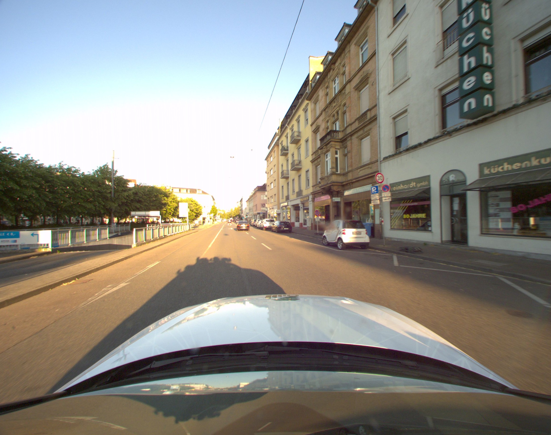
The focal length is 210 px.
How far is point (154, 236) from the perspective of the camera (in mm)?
15588

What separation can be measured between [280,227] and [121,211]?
22.0 metres

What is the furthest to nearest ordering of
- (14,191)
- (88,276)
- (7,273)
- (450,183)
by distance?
(14,191) > (450,183) > (7,273) > (88,276)

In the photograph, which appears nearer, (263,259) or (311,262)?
(311,262)

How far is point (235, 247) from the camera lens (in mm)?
11678

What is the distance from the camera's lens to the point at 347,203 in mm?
18055

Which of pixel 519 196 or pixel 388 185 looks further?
pixel 519 196

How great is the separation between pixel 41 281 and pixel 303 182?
25.2m

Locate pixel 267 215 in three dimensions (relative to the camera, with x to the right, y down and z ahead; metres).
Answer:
(-3.55, -0.32, 62.10)

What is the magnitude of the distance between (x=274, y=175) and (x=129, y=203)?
1052 inches

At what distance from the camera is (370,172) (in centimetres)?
1432

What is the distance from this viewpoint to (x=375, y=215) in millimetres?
14329

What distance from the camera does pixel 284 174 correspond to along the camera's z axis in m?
33.9

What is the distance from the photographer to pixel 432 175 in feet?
33.7

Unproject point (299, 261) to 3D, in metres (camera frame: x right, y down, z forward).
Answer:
(0.74, 1.64, 7.53)

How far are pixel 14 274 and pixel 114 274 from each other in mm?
3377

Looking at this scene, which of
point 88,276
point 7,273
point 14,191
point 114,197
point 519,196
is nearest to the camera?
point 88,276

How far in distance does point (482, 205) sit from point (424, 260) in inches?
141

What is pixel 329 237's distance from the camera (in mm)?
11908

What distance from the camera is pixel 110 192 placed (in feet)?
90.7

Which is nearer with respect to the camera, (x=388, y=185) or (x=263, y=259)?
(x=263, y=259)

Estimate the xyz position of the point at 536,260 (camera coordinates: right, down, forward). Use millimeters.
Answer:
(8290, 1403, 6658)

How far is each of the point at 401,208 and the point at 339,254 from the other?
6696 millimetres
